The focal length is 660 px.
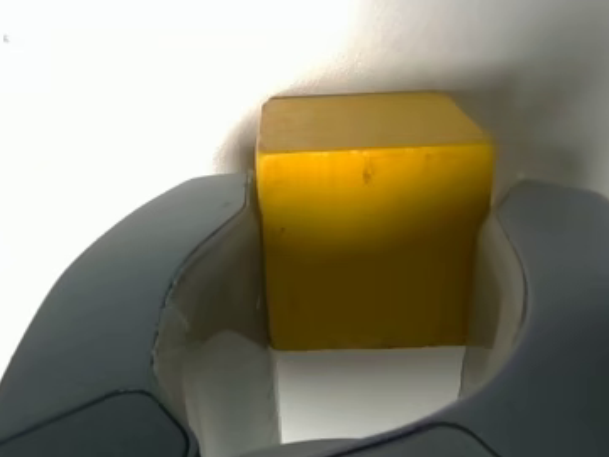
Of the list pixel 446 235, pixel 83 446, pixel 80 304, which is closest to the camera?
pixel 83 446

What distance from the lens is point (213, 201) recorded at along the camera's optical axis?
0.11 metres

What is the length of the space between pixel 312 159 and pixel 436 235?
0.95 inches

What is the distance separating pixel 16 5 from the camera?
0.14 metres

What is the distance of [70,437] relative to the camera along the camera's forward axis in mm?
69

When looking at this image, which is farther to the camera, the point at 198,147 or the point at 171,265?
the point at 198,147

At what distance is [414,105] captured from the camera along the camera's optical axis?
0.13m

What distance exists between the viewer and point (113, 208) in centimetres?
15.7

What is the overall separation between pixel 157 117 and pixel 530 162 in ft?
0.27

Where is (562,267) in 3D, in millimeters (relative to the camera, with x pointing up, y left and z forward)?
(-5, -33, 86)

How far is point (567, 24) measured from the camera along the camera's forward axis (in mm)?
137

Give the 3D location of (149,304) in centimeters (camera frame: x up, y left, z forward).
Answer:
(-1.0, 2.1, 8.7)

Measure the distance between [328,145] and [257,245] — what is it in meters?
0.02

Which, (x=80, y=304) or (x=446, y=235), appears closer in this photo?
(x=80, y=304)

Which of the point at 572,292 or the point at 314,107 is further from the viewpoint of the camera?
the point at 314,107

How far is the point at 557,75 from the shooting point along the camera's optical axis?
0.14 m

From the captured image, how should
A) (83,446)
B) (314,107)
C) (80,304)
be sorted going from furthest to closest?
1. (314,107)
2. (80,304)
3. (83,446)

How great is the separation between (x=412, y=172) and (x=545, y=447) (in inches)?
2.10

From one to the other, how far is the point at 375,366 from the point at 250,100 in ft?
0.25

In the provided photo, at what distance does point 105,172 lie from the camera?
0.15 m

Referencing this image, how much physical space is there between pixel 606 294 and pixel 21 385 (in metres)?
0.07

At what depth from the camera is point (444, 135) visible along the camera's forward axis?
4.33 inches

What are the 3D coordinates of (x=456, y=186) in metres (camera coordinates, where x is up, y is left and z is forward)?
(0.007, -0.024, 0.107)
